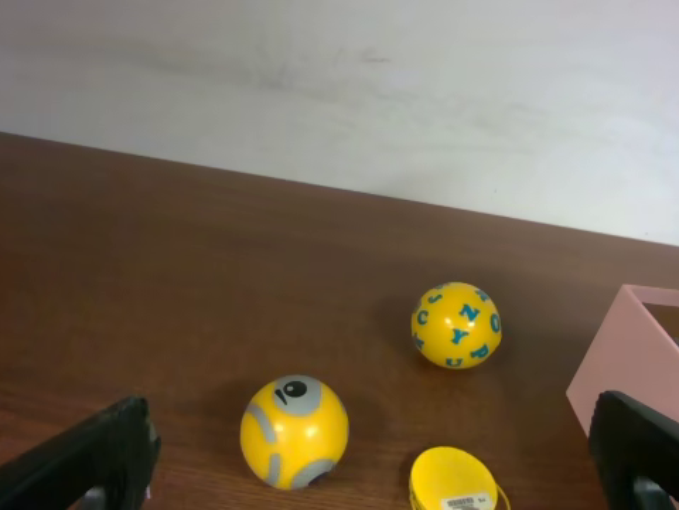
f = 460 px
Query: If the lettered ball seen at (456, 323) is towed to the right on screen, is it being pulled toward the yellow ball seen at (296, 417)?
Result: No
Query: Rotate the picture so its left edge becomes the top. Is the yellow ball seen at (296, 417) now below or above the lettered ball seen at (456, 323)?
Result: Above
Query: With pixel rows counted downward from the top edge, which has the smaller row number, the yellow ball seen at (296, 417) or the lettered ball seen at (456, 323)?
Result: The lettered ball
